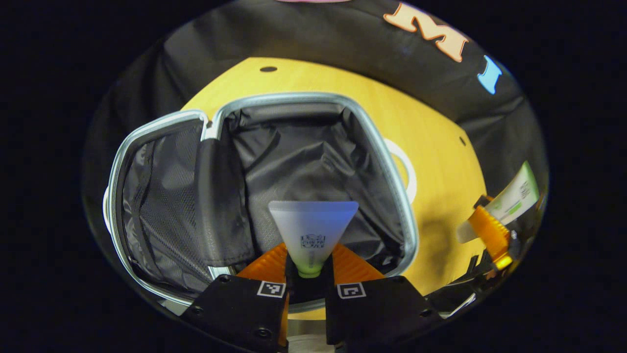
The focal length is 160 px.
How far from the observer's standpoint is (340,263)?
0.300ft

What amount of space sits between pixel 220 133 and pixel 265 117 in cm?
8.2

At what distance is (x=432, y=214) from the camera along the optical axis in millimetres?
267

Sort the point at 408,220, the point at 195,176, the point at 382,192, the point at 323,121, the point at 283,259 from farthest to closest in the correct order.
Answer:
the point at 323,121, the point at 382,192, the point at 408,220, the point at 195,176, the point at 283,259

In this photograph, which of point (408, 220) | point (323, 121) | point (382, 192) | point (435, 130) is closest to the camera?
point (408, 220)

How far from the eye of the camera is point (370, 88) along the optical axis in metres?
0.400

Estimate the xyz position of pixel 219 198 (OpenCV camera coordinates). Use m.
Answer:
(-0.091, 0.022, 0.133)

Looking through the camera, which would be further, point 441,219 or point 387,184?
point 441,219

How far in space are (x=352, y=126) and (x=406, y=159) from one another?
0.113 metres

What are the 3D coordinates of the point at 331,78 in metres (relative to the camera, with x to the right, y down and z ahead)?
(0.057, -0.347, 0.382)

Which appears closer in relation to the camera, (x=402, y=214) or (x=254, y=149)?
(x=402, y=214)

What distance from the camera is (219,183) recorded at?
0.140 metres

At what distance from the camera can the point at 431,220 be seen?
26.0 cm

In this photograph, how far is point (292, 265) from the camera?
9.2 cm

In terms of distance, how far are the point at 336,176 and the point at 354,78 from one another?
42.6 centimetres

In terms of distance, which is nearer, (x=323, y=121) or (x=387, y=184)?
(x=387, y=184)

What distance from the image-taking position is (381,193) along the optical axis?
0.658ft

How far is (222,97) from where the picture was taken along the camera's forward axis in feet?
0.904

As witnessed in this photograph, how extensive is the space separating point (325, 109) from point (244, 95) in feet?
0.673

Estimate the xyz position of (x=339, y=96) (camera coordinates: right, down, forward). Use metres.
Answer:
(0.045, -0.156, 0.227)

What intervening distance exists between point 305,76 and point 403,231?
18.62 inches

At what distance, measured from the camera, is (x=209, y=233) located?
4.33 inches

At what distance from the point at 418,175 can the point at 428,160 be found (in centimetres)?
8.5
